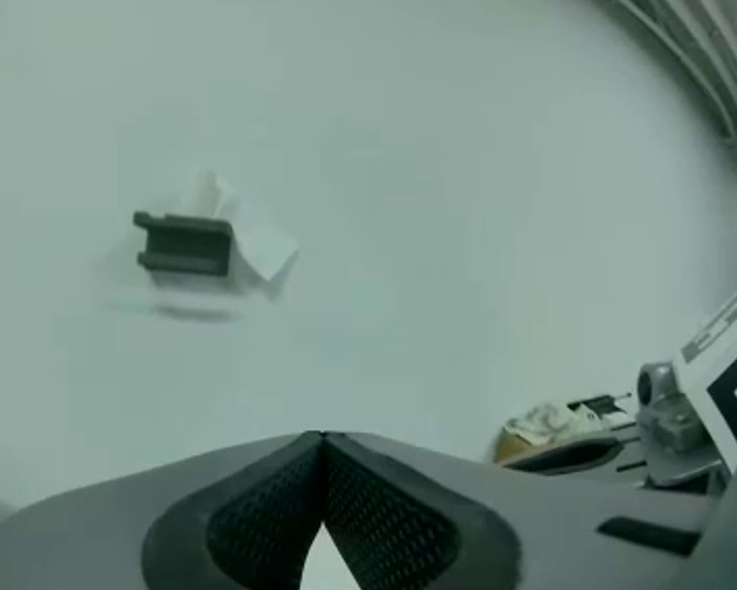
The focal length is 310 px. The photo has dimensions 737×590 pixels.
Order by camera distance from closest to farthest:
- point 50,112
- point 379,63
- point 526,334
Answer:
point 50,112, point 379,63, point 526,334

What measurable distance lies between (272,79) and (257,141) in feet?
0.52

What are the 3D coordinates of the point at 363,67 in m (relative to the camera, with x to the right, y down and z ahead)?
(0.003, -0.547, 0.652)

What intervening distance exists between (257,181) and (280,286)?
0.23m

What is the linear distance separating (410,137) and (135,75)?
0.65m

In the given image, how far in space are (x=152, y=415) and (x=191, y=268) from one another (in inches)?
13.21

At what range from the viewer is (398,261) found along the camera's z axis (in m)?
0.71

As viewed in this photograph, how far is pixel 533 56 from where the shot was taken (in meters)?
0.86

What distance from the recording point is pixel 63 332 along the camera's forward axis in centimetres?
45.9

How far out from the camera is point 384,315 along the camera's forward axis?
707 mm

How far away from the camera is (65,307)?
0.46 metres

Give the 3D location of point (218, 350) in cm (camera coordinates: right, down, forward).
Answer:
(-30.0, 11.7, 58.2)

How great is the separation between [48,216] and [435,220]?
86.6cm

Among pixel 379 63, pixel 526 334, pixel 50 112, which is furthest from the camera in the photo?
pixel 526 334

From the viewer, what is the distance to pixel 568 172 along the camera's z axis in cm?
91.4

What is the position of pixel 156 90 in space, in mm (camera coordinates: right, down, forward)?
(-436, -438, 491)

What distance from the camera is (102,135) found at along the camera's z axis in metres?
0.46

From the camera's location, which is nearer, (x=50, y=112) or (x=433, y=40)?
(x=50, y=112)

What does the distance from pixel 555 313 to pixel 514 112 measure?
61.0 cm

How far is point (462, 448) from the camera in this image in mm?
818

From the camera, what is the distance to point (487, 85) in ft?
2.58

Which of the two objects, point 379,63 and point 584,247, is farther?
point 584,247

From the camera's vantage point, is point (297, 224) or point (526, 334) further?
point (526, 334)
